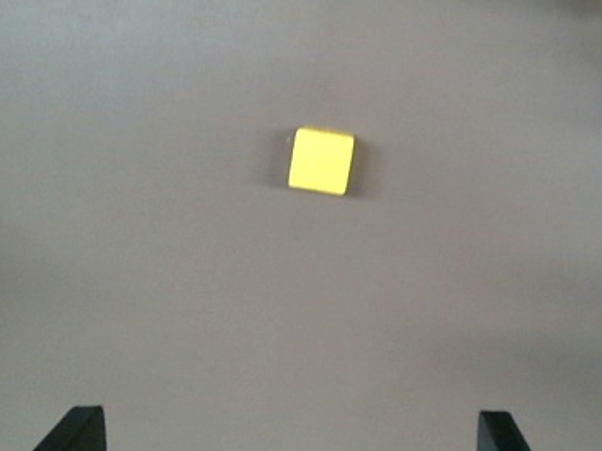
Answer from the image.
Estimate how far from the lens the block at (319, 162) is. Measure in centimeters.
Roughly 54.7 cm.
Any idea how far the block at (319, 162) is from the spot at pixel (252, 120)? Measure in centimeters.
Looks like 8.8 cm.
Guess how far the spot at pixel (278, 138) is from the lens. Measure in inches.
Approximately 23.3 in.
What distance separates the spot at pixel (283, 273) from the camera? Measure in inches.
Its depth is about 24.4 in.
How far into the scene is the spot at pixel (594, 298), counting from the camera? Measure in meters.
About 0.590 m.
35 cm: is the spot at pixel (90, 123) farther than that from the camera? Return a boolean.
true
